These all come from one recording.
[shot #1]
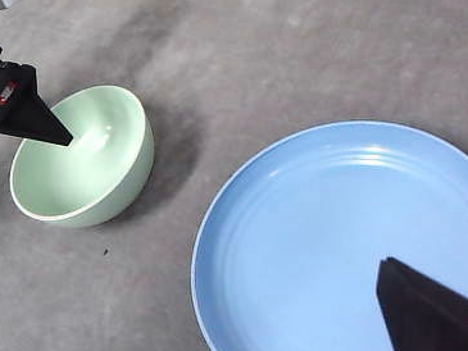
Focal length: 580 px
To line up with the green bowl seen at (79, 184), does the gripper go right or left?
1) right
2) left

2)

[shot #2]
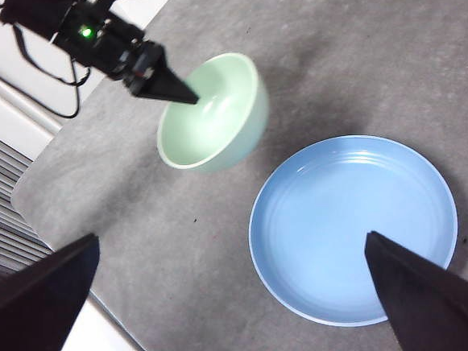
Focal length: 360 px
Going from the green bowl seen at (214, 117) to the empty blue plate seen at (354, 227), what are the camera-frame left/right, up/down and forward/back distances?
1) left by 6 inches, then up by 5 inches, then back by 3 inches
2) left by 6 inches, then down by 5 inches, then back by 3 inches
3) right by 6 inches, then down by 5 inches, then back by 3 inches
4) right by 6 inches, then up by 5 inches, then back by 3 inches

3)

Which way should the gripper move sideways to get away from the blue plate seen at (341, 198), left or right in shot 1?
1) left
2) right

1)

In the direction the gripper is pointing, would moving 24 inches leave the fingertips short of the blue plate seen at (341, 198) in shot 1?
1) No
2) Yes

1)

